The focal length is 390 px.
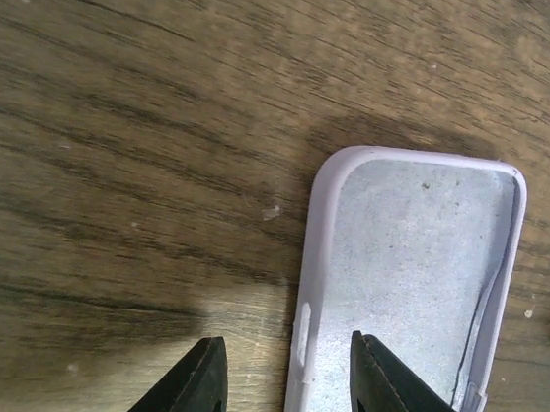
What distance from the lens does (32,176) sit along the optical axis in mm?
83

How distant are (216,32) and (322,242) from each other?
2.28 inches

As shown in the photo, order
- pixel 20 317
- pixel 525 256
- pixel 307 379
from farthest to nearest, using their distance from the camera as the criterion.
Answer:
pixel 525 256
pixel 307 379
pixel 20 317

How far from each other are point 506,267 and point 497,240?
11mm

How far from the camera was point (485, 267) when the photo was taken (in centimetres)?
13.4

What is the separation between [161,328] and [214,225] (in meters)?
0.031

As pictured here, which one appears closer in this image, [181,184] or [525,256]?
[181,184]

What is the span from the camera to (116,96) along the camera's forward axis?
86 millimetres

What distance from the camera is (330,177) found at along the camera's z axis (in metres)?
0.101

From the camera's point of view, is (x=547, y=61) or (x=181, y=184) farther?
(x=547, y=61)

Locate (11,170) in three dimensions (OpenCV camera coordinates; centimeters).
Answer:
(-5.5, -0.8, 8.2)

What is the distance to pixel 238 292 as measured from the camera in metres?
0.106

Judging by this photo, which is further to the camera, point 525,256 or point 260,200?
point 525,256

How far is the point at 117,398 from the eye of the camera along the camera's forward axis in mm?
100

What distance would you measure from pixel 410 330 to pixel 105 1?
0.126 metres

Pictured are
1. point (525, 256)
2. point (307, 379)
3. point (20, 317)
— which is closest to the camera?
point (20, 317)

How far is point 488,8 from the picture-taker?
0.116 meters

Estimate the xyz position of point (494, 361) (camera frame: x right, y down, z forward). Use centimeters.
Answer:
(9.0, 6.4, 15.3)

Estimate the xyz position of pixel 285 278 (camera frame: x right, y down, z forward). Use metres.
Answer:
(0.003, 0.021, 0.110)

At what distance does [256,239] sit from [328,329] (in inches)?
1.47

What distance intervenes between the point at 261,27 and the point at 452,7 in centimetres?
6.0

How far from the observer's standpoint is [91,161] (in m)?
0.087

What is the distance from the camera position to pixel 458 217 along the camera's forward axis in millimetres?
125
